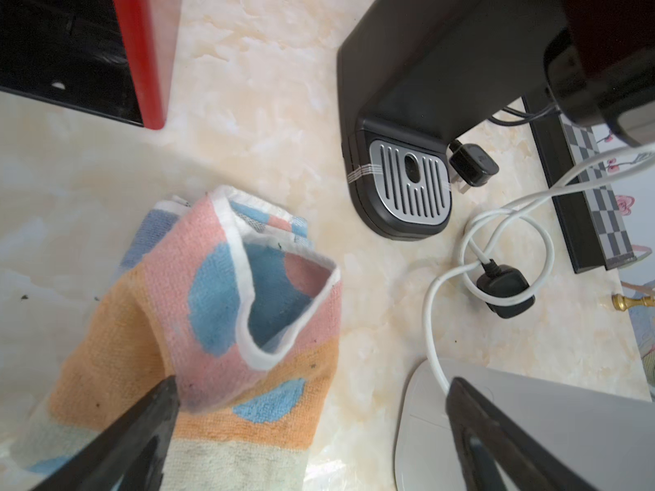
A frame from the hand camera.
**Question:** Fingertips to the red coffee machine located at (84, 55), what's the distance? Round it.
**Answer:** 8 in

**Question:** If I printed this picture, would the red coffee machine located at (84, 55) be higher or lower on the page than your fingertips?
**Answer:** higher

